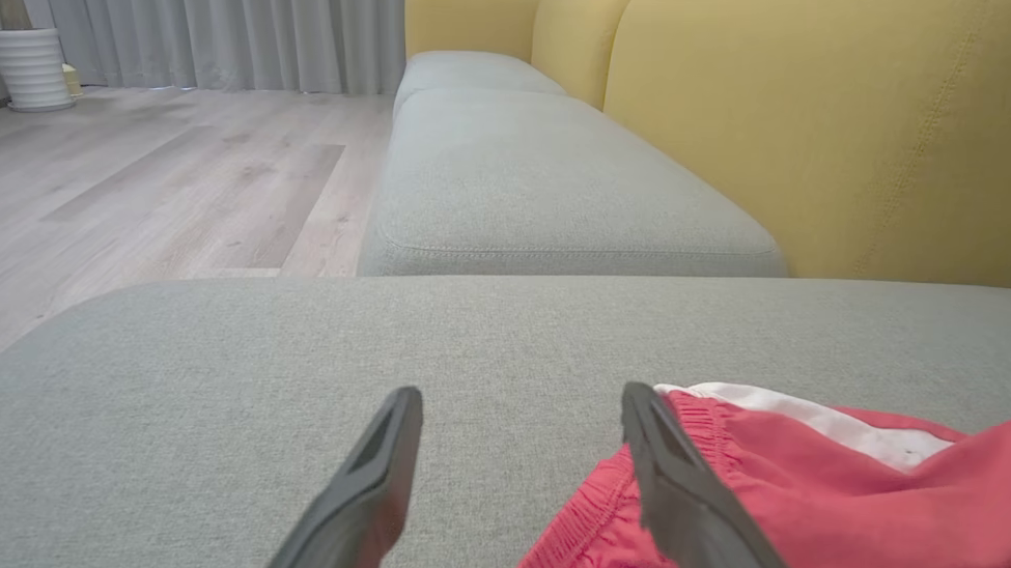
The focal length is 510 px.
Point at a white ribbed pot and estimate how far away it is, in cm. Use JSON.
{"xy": [27, 51], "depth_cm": 232.2}
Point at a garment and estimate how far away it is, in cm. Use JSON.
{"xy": [939, 530], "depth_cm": 19.3}
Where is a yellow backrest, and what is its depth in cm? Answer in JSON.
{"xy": [889, 97], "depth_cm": 56.7}
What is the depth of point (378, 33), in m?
3.19
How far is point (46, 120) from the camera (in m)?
2.29
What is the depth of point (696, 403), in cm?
23.4
